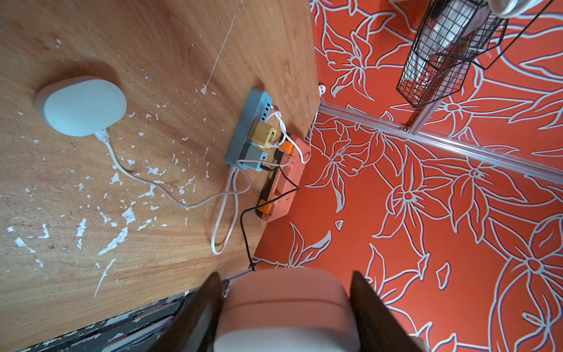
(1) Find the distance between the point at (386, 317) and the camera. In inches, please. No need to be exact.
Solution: 3 inches
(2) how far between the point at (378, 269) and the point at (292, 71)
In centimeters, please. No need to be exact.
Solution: 70 centimeters
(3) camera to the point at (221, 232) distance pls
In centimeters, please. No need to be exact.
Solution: 49 centimeters
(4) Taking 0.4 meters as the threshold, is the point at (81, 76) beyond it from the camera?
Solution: no
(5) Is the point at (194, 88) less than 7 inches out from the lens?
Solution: no
